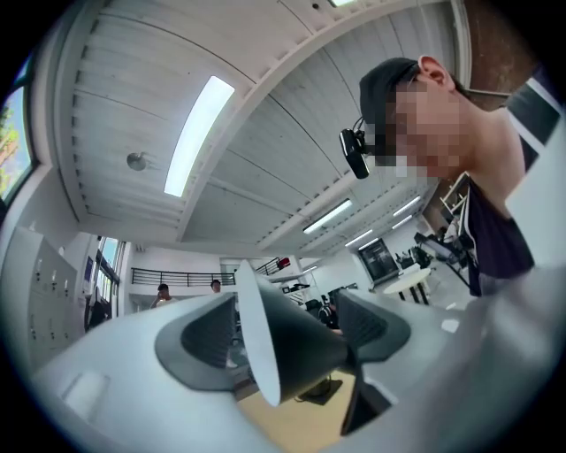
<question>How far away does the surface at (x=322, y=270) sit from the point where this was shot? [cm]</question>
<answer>About 558.2cm</answer>
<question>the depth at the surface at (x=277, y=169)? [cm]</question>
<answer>About 172.8cm</answer>
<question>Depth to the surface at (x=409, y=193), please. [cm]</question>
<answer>About 363.4cm</answer>
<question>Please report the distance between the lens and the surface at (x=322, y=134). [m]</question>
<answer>About 1.450m</answer>
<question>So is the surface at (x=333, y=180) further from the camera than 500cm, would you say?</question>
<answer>No</answer>
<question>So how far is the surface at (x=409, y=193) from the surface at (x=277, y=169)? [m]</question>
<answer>About 4.819m</answer>
